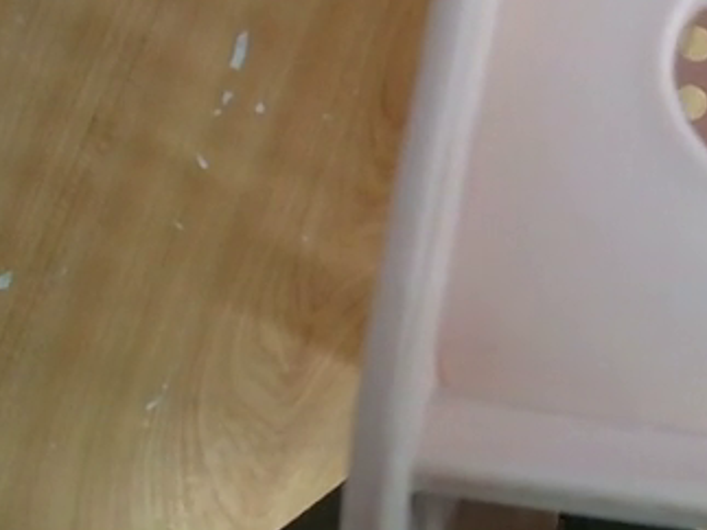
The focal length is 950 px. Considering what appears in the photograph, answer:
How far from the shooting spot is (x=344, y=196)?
0.751 feet

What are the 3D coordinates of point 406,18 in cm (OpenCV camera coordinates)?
(1.3, -6.0, 23.2)

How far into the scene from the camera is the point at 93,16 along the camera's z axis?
0.680 ft

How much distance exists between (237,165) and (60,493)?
0.080m

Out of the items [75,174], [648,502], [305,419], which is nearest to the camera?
[648,502]

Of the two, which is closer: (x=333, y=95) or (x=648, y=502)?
(x=648, y=502)

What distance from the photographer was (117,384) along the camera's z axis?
21.2 cm

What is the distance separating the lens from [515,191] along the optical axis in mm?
79

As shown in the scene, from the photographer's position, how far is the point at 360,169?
230mm

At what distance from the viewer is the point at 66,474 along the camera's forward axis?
209 mm

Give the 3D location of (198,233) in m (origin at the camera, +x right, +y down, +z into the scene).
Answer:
(-0.033, -0.007, 0.217)

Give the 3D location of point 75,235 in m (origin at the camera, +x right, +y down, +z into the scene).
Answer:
(-0.057, -0.006, 0.208)

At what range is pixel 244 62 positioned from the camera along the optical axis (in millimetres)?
219

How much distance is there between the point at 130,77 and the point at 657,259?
0.156 metres

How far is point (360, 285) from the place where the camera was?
231 mm

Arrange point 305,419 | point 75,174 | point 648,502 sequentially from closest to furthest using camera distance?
point 648,502
point 75,174
point 305,419

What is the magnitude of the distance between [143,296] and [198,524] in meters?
0.053

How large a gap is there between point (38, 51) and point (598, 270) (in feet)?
0.514

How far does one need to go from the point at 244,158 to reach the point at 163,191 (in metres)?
0.019

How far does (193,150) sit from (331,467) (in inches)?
3.19

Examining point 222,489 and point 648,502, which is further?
point 222,489

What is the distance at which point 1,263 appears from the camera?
203 millimetres

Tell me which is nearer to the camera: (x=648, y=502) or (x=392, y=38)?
(x=648, y=502)
